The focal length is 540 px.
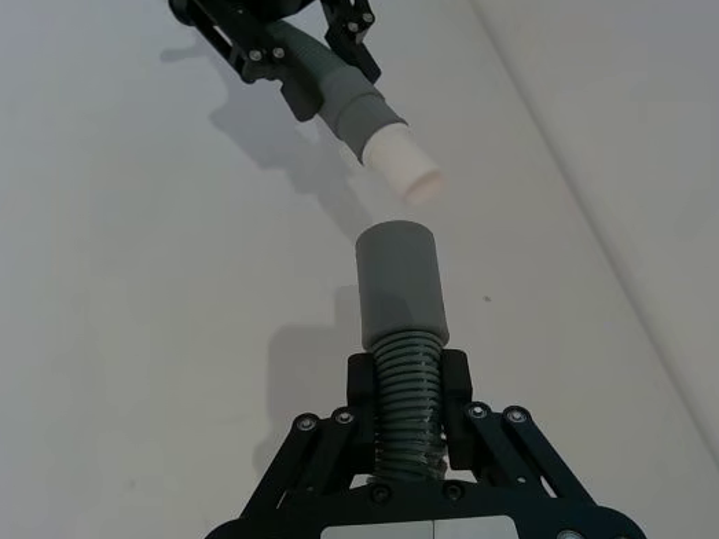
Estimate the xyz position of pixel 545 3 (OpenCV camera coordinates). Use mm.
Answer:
(183, -263, 515)

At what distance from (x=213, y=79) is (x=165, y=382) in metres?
0.21

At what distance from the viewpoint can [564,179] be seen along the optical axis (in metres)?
0.47

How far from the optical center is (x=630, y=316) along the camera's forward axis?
0.41m

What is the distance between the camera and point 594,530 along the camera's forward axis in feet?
0.33

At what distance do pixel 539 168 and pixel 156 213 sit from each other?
0.31 m

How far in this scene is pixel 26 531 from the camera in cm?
22.8

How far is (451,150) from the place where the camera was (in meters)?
0.43

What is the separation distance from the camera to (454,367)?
0.529 ft

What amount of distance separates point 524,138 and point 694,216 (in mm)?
154

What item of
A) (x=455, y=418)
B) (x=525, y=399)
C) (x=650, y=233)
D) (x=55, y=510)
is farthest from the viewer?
(x=650, y=233)

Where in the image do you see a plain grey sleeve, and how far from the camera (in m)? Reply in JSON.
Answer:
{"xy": [400, 279], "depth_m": 0.172}

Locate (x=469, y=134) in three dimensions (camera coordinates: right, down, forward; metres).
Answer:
(0.093, -0.114, 0.450)

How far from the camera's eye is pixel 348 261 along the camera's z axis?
0.34m

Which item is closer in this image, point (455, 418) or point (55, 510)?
point (455, 418)

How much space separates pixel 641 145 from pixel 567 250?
0.13 metres

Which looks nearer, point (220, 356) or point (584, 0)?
point (220, 356)

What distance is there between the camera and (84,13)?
369mm
